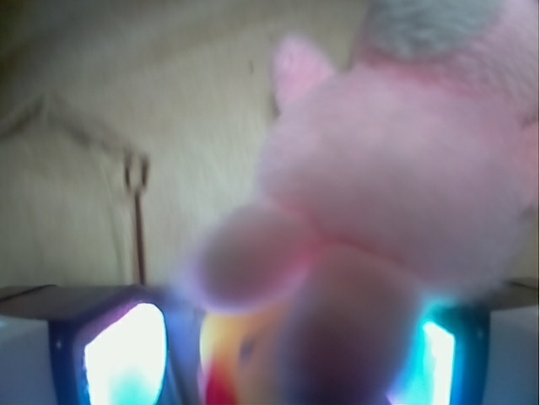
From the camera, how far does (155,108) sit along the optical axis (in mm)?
64

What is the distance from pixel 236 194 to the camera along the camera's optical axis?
0.063 meters

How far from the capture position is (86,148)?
2.58 inches

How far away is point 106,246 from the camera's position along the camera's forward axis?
0.064 m

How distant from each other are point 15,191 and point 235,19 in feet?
0.229

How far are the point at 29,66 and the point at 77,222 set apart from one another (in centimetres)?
4.3

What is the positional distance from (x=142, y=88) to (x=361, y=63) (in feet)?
0.172

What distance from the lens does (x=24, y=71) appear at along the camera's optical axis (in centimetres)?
6.6

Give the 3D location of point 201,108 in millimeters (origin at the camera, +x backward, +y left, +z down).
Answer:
(-64, 13, -23)

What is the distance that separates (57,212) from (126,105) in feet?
0.102

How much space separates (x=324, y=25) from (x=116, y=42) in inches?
1.98

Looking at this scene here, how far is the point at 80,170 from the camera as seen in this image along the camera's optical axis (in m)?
0.066

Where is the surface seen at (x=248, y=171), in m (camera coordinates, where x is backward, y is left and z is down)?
(-0.063, 0.002, -0.008)

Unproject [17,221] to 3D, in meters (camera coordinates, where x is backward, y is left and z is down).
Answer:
(-0.066, 0.061, 0.004)

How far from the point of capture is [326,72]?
0.211 feet

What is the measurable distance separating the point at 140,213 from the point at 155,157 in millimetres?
13

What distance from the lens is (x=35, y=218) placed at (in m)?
0.066

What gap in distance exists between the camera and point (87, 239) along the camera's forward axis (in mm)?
64
